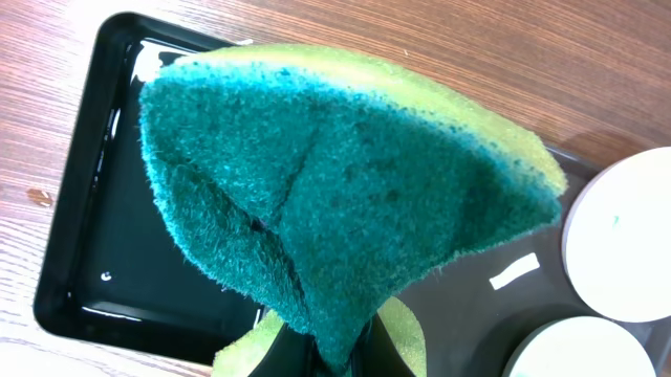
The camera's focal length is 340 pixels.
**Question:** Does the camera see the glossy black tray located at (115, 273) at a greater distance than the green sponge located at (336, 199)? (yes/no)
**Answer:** yes

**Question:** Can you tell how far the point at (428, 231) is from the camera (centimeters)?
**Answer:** 6.0

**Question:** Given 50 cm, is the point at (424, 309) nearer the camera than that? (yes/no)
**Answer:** yes

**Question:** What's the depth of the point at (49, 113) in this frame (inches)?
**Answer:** 11.8

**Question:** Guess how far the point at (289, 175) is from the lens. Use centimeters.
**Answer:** 6.1

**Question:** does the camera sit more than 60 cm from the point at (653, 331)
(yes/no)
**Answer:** no

